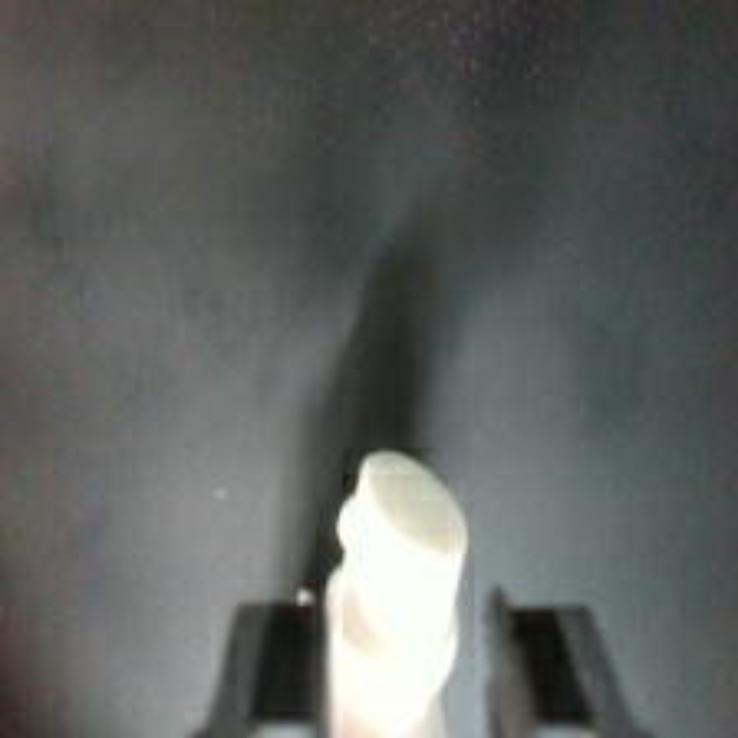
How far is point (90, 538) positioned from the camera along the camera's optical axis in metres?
0.105

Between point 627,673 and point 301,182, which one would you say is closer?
point 301,182

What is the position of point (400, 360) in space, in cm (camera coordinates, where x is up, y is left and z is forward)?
(0.0, -0.5, 10.3)

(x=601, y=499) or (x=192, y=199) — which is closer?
(x=192, y=199)

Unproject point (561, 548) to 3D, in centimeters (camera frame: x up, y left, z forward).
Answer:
(-2.3, -4.2, 11.6)

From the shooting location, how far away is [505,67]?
0.308ft

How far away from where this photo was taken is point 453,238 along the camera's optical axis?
99 millimetres

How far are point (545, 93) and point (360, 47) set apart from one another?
0.034 metres

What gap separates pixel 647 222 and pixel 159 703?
11.6 cm

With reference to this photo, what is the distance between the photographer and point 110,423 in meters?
0.101

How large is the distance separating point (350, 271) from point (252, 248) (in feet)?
0.061

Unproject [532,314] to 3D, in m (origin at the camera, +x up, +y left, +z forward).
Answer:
(0.005, -0.031, 0.104)

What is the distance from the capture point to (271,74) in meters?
0.091

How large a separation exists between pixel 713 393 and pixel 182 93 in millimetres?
111

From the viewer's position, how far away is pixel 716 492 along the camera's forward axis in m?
0.116

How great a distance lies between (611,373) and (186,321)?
3.35 inches

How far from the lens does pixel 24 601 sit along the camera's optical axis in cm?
10.7

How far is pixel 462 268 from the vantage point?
10.1 cm

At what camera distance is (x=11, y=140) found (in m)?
0.089

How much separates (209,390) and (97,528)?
29mm
